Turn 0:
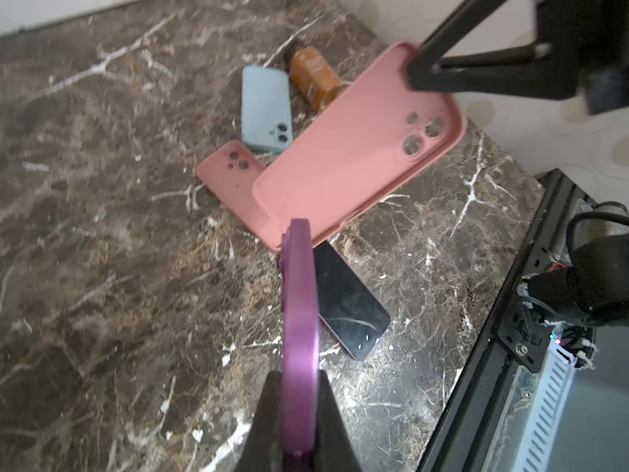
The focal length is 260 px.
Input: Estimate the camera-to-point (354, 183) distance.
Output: ~209 millimeters
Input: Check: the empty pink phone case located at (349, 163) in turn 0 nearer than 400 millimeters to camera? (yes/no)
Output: yes
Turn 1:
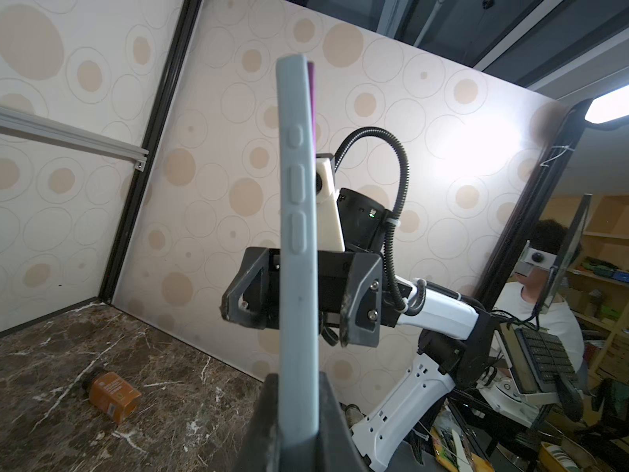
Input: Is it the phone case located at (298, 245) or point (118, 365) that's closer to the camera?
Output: the phone case located at (298, 245)
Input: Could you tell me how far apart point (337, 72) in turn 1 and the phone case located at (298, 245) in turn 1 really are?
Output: ~774 millimeters
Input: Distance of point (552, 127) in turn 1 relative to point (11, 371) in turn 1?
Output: ~1287 millimeters
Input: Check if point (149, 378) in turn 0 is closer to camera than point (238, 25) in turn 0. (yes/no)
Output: yes
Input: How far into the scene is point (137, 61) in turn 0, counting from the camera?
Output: ~368 millimeters
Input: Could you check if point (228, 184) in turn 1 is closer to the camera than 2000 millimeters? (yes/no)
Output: yes
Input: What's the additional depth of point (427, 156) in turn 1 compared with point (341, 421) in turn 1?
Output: ~659 millimeters
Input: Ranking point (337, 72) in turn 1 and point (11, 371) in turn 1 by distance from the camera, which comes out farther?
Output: point (337, 72) in turn 1
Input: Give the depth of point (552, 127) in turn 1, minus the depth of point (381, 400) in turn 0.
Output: 401 millimeters
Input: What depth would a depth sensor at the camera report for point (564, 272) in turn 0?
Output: ~372 millimeters
